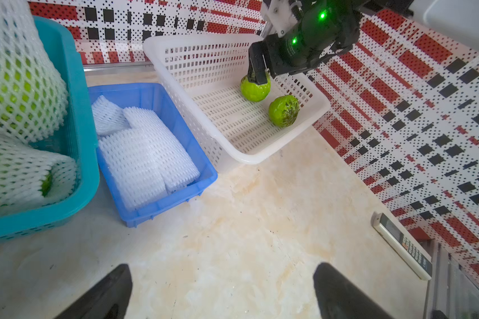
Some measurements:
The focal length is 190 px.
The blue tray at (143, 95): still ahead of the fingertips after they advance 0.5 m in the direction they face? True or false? false
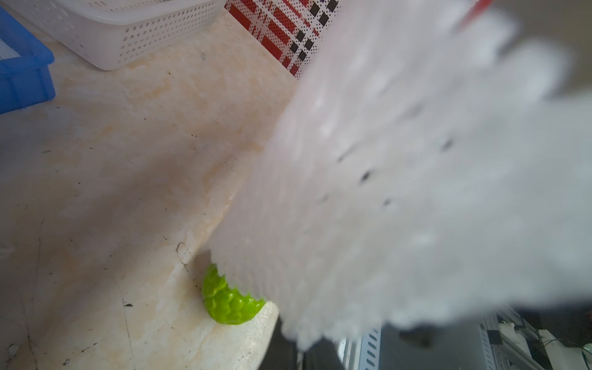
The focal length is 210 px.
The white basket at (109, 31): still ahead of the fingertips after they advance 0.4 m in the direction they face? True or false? false
